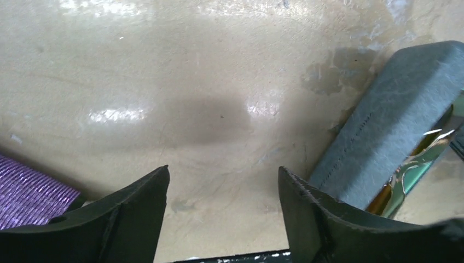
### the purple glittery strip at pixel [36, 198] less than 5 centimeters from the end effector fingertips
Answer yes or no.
No.

